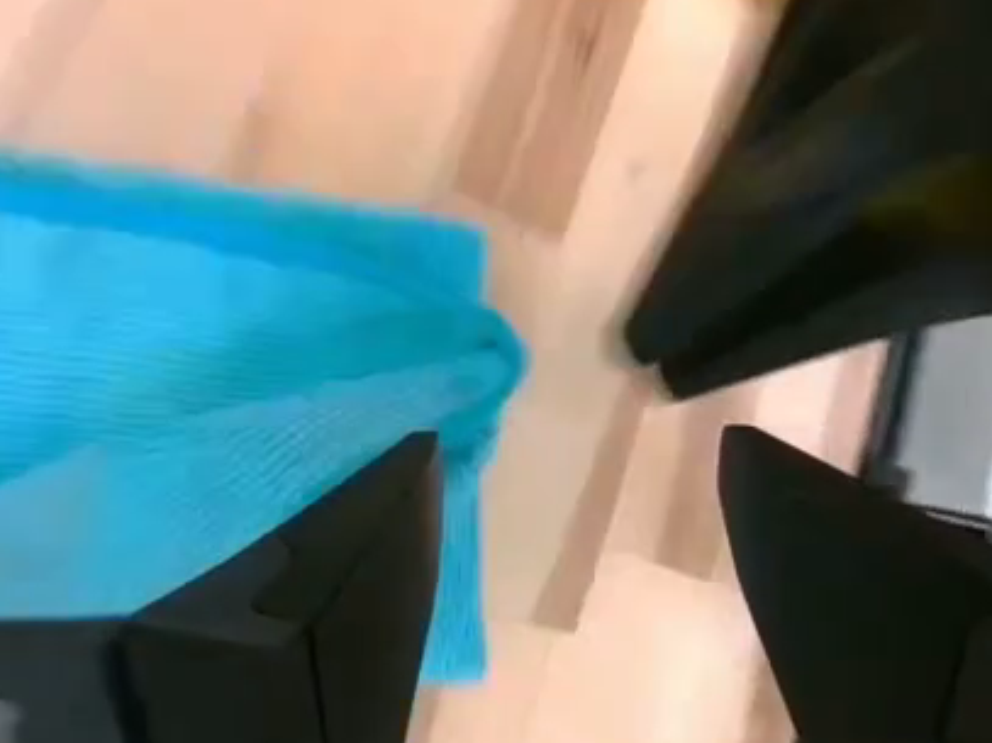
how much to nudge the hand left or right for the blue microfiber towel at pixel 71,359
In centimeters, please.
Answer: 10 left
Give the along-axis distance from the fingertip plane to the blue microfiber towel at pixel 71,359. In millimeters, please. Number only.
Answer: 54
